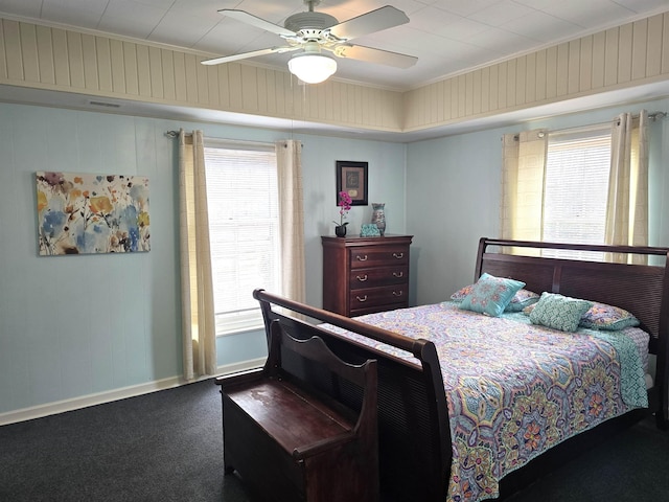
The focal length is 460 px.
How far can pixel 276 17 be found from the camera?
2758mm

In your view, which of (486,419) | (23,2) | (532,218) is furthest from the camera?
(532,218)

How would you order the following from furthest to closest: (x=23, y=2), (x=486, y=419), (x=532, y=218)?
(x=532, y=218) > (x=23, y=2) > (x=486, y=419)

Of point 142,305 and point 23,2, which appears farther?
point 142,305

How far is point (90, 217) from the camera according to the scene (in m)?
3.43

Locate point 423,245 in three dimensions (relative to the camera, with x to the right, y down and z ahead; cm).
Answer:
(99, -6, 511)

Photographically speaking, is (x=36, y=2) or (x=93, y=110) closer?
(x=36, y=2)

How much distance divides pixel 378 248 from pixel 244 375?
7.34ft

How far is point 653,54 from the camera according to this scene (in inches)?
112

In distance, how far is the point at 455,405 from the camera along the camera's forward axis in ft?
6.42

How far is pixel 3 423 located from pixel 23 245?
124cm

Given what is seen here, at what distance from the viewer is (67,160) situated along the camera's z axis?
3342 millimetres

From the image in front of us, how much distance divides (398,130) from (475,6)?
6.38 ft

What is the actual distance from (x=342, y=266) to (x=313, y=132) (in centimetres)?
133

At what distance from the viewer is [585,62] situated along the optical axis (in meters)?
3.17

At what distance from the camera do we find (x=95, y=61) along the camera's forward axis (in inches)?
119

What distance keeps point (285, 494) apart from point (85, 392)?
7.45ft

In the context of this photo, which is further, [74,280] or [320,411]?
[74,280]

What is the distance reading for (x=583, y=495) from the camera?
2375 mm

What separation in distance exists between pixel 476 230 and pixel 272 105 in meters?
2.28

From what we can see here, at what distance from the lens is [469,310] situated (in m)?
3.60

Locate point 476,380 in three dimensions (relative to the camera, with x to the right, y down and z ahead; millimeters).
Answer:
(660, 601, 2148)

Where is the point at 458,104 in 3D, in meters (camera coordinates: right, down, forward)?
(1.10, -1.30, 4.08)
